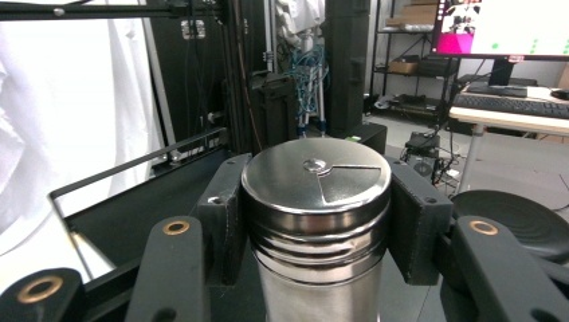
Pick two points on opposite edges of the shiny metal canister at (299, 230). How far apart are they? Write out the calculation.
Actual span ≈ 3.7 cm
Edges: (248, 230), (385, 230)
Apparent span = 385 - 248 = 137 px
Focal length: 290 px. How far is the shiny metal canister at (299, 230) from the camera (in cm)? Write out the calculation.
Depth = focal length · actual span / apparent span = 290 · 3.7 / 137 = 7.8 cm
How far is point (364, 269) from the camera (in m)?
0.076
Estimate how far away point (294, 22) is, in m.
2.416
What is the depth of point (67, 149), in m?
1.472
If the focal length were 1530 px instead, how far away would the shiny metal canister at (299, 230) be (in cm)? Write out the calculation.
Depth = focal length · actual span / apparent span = 1530 · 3.7 / 137 = 41.3 cm
